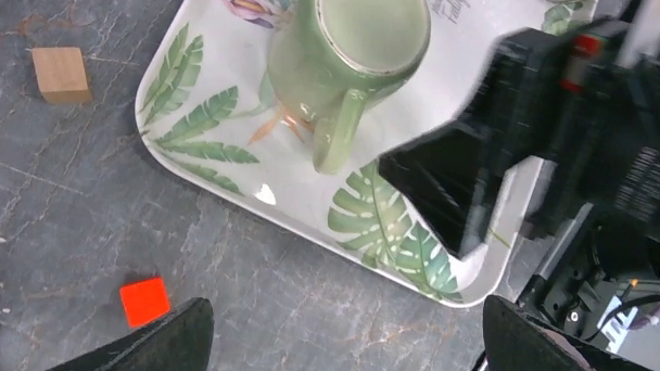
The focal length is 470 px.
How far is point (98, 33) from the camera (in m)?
0.296
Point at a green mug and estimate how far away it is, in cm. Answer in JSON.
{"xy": [348, 49], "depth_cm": 26.0}
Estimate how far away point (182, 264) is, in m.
0.315
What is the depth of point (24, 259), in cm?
28.0
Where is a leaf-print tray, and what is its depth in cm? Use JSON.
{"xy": [224, 137], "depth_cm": 32.2}
